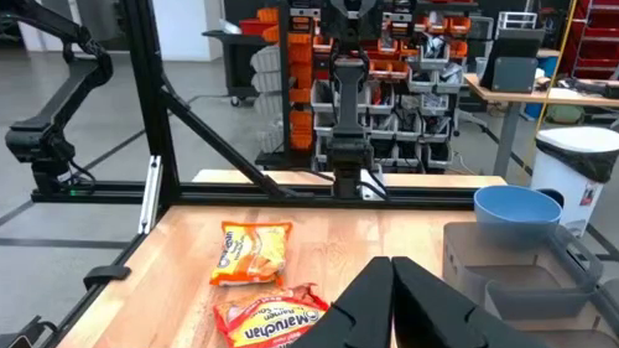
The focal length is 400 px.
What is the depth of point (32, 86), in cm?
458.5
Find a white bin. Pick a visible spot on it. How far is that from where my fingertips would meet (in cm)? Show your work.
Where the fingertips would meet: pixel (389, 270), depth ≈ 10.9 cm
White bin: pixel (588, 146), depth ≈ 204.8 cm
Forward = object depth - fingertip depth = 204.8 - 10.9 = 193.9 cm
Right of the fingertips ≈ 122.2 cm
Down from the fingertips ≈ -30.7 cm
Total distance = √(forward² + right² + down²) = √(193.9² + 122.2² + (-30.7)²) = 231.2 cm
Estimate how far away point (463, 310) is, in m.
0.072
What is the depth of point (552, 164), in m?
2.136
